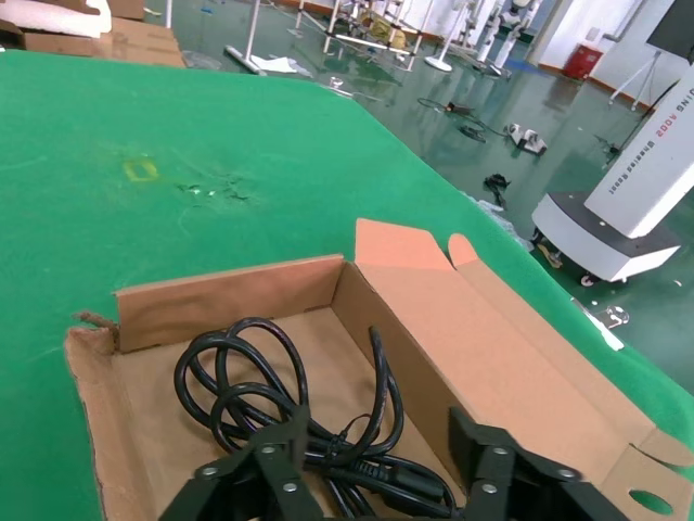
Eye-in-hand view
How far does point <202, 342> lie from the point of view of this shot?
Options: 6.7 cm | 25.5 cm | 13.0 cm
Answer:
25.5 cm
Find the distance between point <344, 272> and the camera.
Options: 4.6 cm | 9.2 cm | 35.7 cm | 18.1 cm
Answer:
35.7 cm
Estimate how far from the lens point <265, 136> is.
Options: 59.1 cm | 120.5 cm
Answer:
59.1 cm
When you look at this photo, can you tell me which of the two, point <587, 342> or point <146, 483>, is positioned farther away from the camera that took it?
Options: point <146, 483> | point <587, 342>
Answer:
point <587, 342>
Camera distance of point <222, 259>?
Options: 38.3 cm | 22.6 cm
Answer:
38.3 cm
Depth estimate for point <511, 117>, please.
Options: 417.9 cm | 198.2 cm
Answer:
417.9 cm
